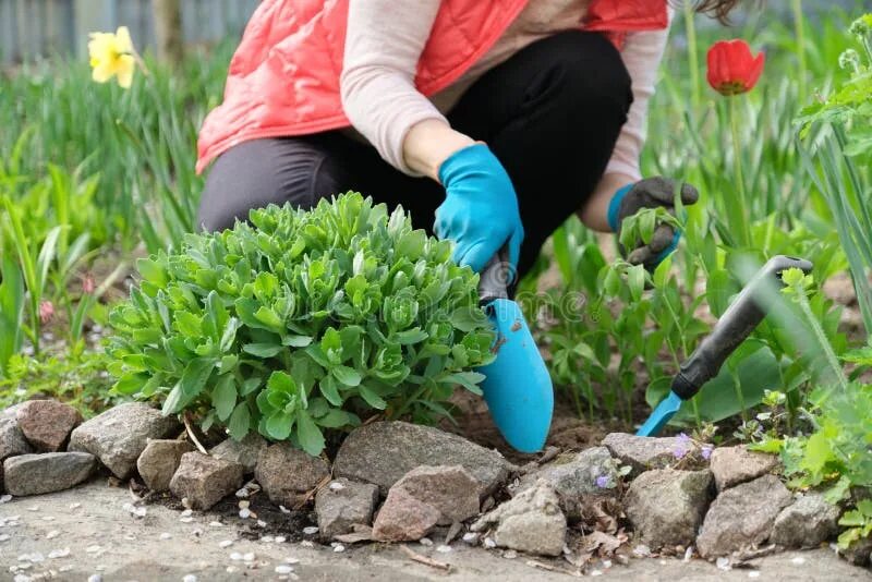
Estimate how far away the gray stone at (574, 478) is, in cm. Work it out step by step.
Edges: (515, 494), (612, 455)
Actual size ≈ 9.7 cm
Size in pixels = √((612 − 515)² + (494 − 455)²) = 105 px
Focal length ≈ 2530 px
Depth = focal length × actual size / size in pixels = 2530 × 9.7 / 105 = 233.7 cm
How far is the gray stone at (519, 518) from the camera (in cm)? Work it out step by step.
Edges: (470, 528), (567, 527)
Actual size ≈ 8.7 cm
Size in pixels = √((567 − 470)² + (528 − 527)²) = 97 px
Depth = focal length × actual size / size in pixels = 2530 × 8.7 / 97 = 226.9 cm
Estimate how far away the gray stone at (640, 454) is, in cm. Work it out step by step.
Edges: (600, 442), (691, 449)
Actual size ≈ 8.5 cm
Size in pixels = √((691 − 600)² + (449 − 442)²) = 91 px
Depth = focal length × actual size / size in pixels = 2530 × 8.5 / 91 = 236.3 cm
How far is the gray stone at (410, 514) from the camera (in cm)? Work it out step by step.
Edges: (383, 503), (434, 528)
Actual size ≈ 5.2 cm
Size in pixels = √((434 − 383)² + (528 − 503)²) = 57 px
Depth = focal length × actual size / size in pixels = 2530 × 5.2 / 57 = 230.8 cm
